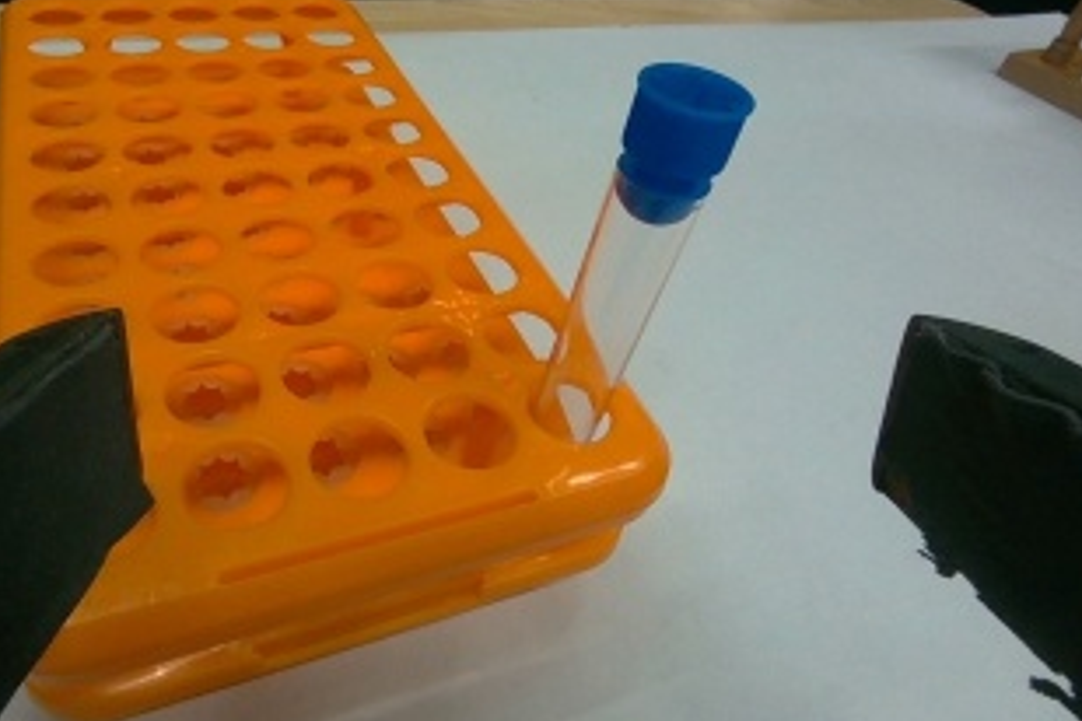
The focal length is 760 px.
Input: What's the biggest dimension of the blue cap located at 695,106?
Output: ~2.2 centimetres
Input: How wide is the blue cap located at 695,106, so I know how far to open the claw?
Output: ~1.5 centimetres
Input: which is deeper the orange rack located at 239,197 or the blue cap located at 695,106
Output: The orange rack
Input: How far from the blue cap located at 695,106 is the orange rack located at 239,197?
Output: ~13.2 centimetres
